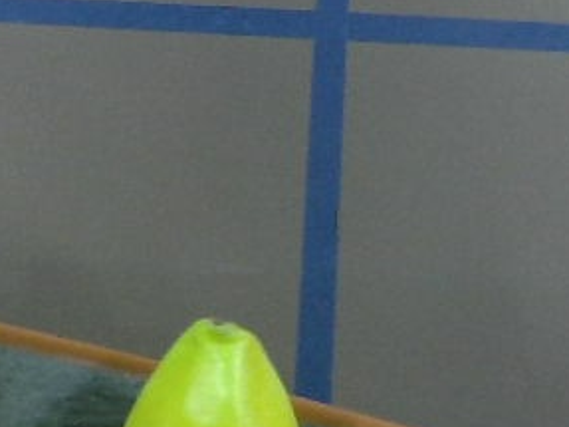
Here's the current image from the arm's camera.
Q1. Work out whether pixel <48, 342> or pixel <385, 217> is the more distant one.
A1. pixel <385, 217>

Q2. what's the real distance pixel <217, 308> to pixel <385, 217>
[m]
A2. approximately 0.056 m

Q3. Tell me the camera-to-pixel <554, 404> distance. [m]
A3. approximately 0.253 m

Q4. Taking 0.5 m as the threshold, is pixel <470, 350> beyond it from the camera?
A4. no

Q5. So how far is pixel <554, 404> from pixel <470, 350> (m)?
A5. approximately 0.026 m

